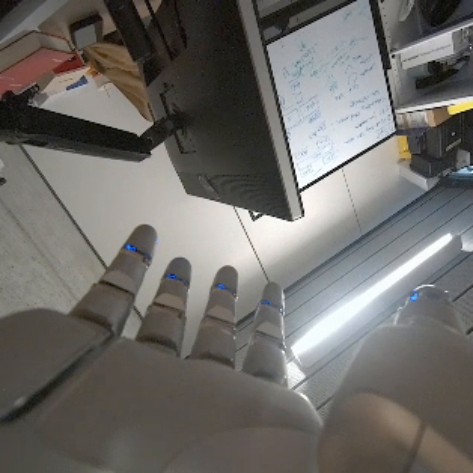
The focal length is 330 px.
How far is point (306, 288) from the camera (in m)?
2.464
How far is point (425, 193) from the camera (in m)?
2.827
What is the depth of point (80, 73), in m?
1.268
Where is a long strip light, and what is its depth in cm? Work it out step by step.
Position in the image: (335, 321)
Edge pixels: (294, 351), (450, 234)
Span in pixels = √((450 - 294)² + (351 - 234)²) = 195 px
True span ≈ 115.4 cm
Depth = focal length · true span / span in pixels = 330 · 115.4 / 195 = 195.3 cm
